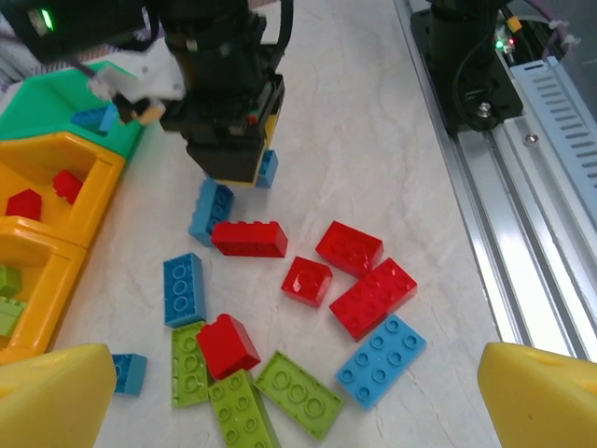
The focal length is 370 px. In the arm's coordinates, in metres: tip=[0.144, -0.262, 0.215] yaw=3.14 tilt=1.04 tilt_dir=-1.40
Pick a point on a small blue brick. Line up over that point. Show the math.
Small blue brick: at (367, 375)
Where the gripper would land: (377, 420)
Offset right in the picture ≈ -0.001 m
Offset up in the picture ≈ 0.027 m
Picture right, in the arm's axes = (cos(yaw), sin(yaw)) = (cos(3.14), sin(3.14)) = (-1.000, 0.002)
Picture up, in the arm's axes = (-sin(yaw), cos(yaw)) = (-0.002, -1.000)
Move = offset right · picture right + offset up · picture up = -0.001 · (-1.000, 0.002) + 0.027 · (-0.002, -1.000) = (0.001, -0.027) m
Goal = tip + move = (0.144, -0.262) + (0.001, -0.027) = (0.145, -0.289) m
Length of the move = √(0.001² + (-0.027)²) = 0.027 m
Lined up already (within 0.02 m)? 0.027 ≥ 0.02, so no
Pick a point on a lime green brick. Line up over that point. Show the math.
Lime green brick: at (283, 382)
Where the gripper would land: (377, 420)
Offset right in the picture ≈ -0.066 m
Offset up in the picture ≈ 0.028 m
Picture right, in the arm's axes = (cos(yaw), sin(yaw)) = (cos(3.14), sin(3.14)) = (-1.000, 0.002)
Picture up, in the arm's axes = (-sin(yaw), cos(yaw)) = (-0.002, -1.000)
Move = offset right · picture right + offset up · picture up = -0.066 · (-1.000, 0.002) + 0.028 · (-0.002, -1.000) = (0.066, -0.028) m
Goal = tip + move = (0.144, -0.262) + (0.066, -0.028) = (0.210, -0.290) m
Length of the move = √(0.066² + (-0.028)²) = 0.072 m
Lined up already (within 0.02 m)? 0.072 ≥ 0.02, so no
